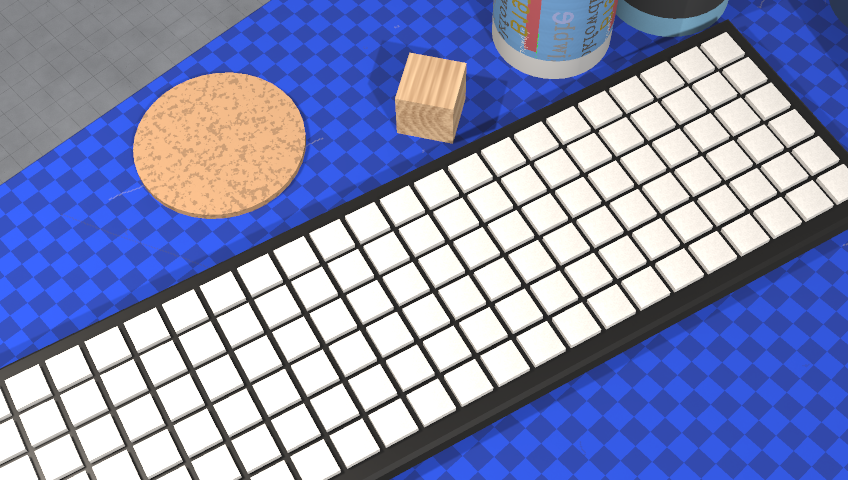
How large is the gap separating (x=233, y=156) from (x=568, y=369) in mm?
203

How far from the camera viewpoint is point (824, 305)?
56.6cm

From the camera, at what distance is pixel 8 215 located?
0.597 m

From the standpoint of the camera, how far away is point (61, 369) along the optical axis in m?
0.536

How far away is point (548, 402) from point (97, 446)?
20.0 cm

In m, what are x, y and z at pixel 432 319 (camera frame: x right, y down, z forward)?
(0.004, 0.036, 0.546)

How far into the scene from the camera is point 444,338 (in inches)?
21.30

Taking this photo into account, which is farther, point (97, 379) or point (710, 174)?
point (710, 174)

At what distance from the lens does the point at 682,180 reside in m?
0.583

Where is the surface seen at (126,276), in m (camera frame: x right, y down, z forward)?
(-0.144, 0.018, 0.578)

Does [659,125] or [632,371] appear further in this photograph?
[659,125]

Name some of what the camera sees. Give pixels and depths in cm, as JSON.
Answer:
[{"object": "coaster", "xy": [219, 145], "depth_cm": 61.1}, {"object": "cube", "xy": [430, 97], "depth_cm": 59.2}]

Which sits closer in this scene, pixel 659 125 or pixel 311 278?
pixel 311 278

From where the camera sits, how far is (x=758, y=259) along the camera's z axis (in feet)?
1.846

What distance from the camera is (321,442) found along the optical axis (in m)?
0.517

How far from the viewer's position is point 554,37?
0.604 m

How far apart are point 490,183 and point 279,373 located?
0.460ft

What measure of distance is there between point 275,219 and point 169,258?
5.5 centimetres
